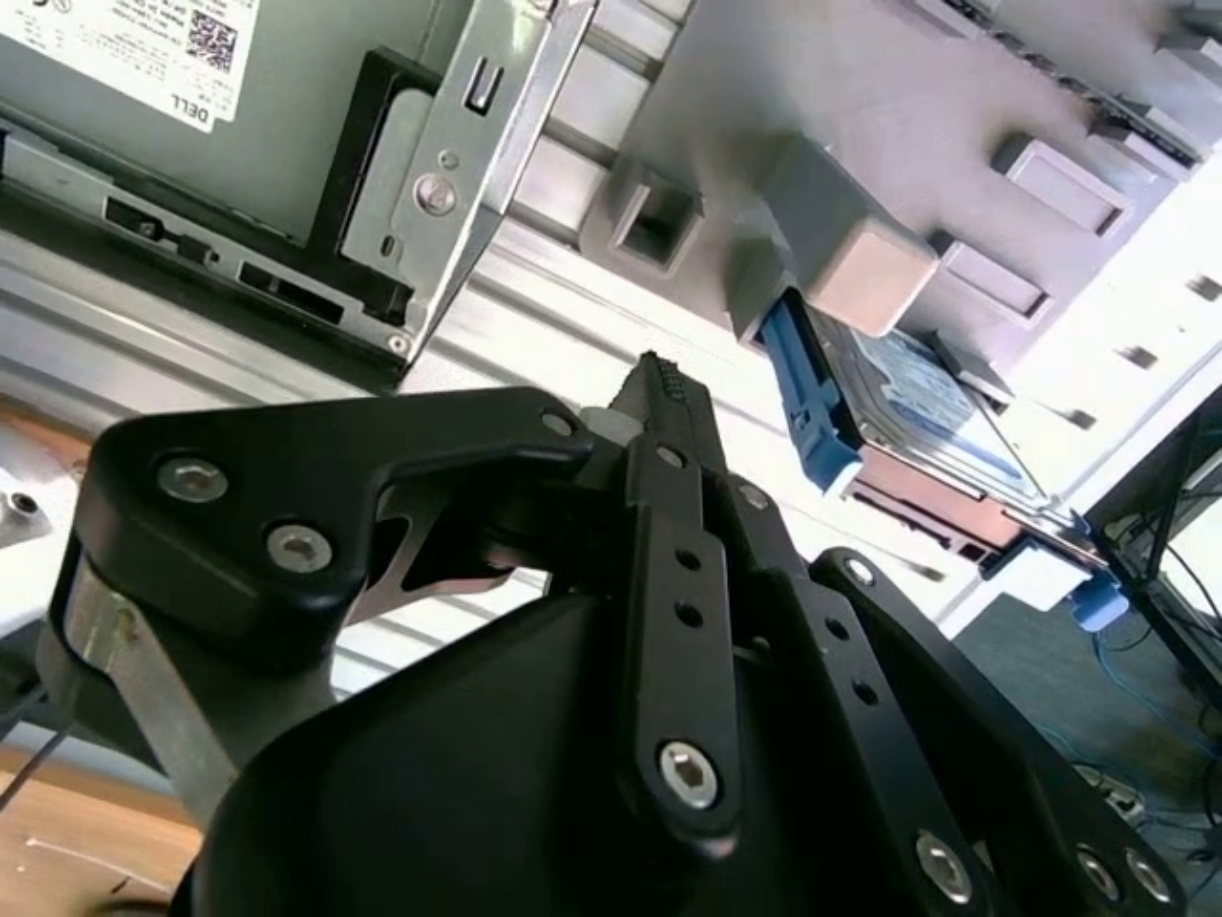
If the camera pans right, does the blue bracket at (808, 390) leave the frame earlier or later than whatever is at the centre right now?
Later.

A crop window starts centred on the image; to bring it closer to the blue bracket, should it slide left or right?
Right.

